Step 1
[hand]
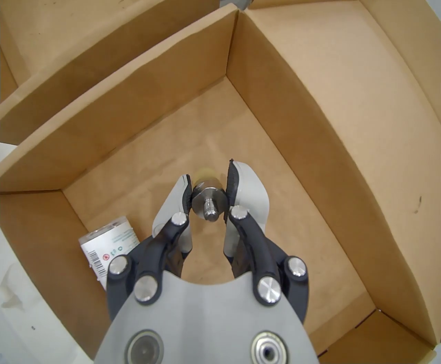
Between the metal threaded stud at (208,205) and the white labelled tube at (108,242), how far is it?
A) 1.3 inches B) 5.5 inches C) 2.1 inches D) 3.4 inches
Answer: D
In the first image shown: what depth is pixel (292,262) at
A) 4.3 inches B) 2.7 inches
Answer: B
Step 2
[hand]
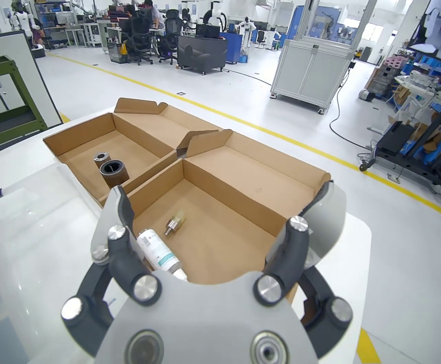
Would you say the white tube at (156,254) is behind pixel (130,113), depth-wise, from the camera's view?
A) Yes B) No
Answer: B
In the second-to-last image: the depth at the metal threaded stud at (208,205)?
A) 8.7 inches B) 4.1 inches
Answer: B
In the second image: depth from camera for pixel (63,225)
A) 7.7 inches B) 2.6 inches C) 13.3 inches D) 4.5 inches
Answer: C
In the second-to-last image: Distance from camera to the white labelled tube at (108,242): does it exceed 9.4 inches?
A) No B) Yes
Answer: A
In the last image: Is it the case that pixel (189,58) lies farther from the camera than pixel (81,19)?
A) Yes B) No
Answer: B
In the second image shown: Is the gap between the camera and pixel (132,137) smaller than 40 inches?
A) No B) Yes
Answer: B
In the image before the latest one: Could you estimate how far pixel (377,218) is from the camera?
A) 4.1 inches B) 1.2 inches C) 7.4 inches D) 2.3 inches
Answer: A
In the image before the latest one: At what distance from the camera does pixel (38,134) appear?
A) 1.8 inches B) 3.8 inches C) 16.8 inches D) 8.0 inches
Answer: B
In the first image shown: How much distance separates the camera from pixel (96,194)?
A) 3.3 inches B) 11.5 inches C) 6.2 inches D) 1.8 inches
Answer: C
